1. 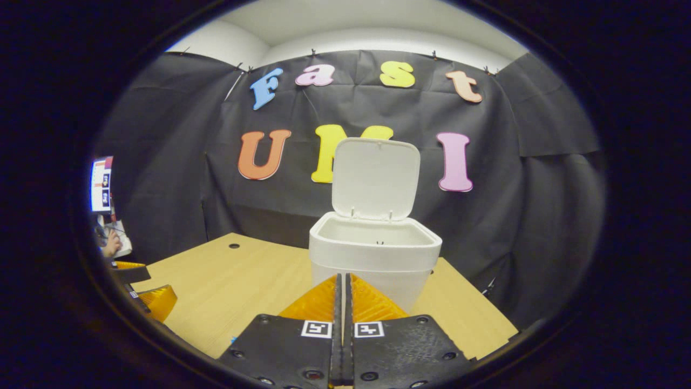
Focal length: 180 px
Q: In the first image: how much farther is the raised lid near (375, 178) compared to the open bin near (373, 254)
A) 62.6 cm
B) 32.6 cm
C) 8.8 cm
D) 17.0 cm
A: D)
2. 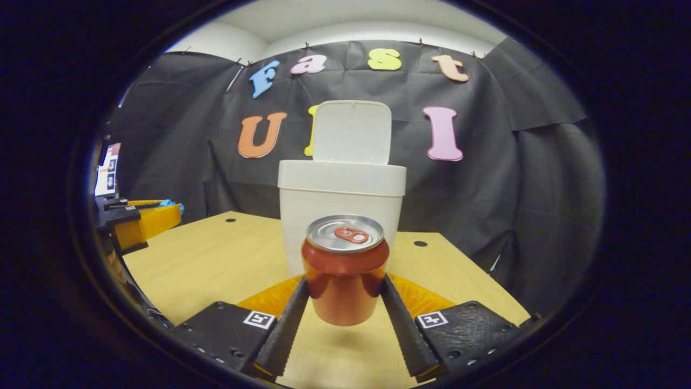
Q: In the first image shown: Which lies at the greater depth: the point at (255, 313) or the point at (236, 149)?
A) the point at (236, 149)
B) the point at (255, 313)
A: A)
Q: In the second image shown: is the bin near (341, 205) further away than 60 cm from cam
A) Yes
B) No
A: B)
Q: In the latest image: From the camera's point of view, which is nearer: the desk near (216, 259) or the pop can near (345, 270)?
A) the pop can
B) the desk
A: A)
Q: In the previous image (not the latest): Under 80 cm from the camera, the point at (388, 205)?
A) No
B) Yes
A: B)
